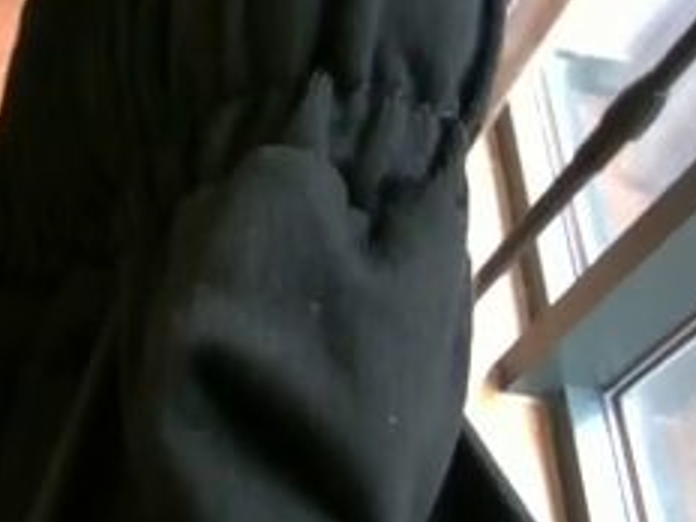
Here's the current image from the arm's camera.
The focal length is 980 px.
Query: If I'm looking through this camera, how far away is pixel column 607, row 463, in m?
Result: 1.471 meters.
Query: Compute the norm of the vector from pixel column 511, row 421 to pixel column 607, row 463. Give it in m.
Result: 0.146 meters.
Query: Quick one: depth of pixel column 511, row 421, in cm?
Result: 149.2 centimeters.
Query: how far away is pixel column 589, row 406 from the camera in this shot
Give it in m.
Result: 1.485 meters.
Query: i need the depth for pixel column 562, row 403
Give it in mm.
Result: 1484 millimeters.
